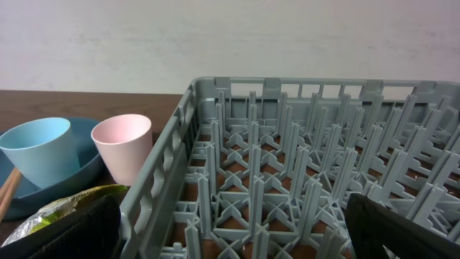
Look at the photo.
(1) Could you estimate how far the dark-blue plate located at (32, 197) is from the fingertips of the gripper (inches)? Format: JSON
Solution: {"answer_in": 10.9}
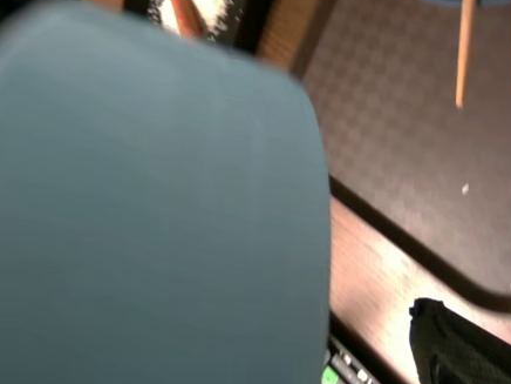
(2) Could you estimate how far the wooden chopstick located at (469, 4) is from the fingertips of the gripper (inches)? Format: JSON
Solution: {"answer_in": 10.0}
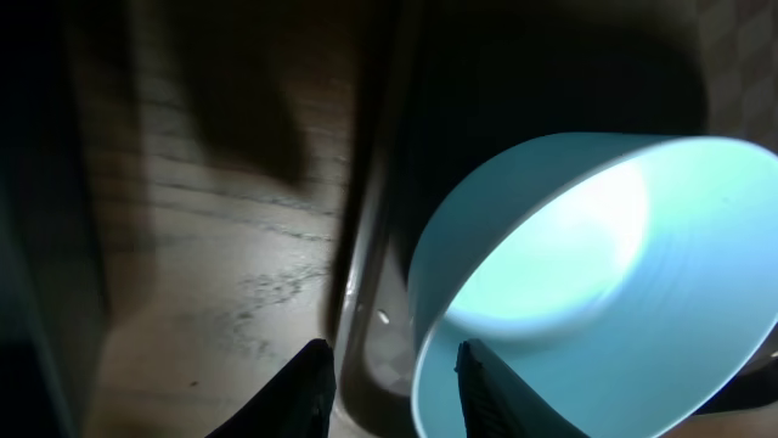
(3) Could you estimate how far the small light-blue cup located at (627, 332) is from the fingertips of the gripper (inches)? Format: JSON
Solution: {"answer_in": 4.2}
